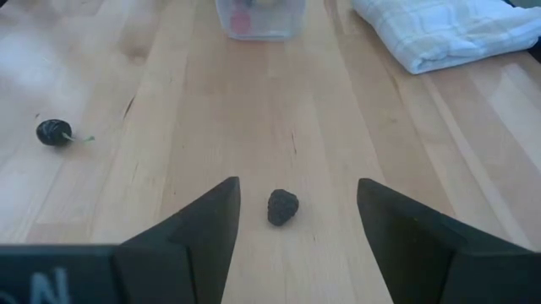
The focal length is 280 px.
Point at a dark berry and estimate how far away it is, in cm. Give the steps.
Location: (283, 207)
Opposite edges: (274, 225), (288, 192)
Apparent size = √((288 - 274)² + (225 - 192)²) = 36 px
Actual size ≈ 2.7 cm
Depth = focal length × actual size / apparent size = 280 × 2.7 / 36 = 21.0 cm
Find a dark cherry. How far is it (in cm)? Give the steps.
Location: (53, 132)
Opposite edges: (53, 119), (53, 145)
Apparent size = 145 - 119 = 26 px
Actual size ≈ 2.3 cm
Depth = focal length × actual size / apparent size = 280 × 2.3 / 26 = 24.8 cm
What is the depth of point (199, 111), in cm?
27.9
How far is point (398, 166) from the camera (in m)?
0.243
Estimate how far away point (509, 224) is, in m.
0.213
